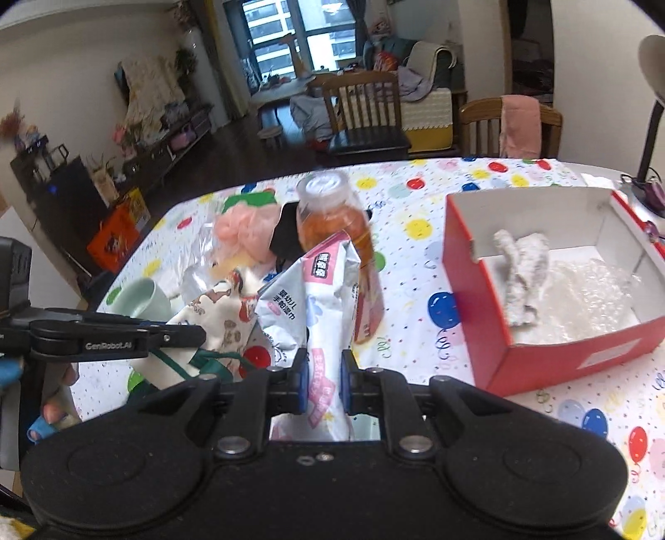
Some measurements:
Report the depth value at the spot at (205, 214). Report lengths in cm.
roughly 64 cm
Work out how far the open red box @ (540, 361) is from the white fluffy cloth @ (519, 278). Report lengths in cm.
roughly 11 cm
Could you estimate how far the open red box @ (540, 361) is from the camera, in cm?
roughly 20 cm
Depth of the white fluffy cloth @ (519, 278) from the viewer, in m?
roughly 0.27 m
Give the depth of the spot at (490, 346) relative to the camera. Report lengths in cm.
roughly 23 cm
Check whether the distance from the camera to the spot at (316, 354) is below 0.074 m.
no
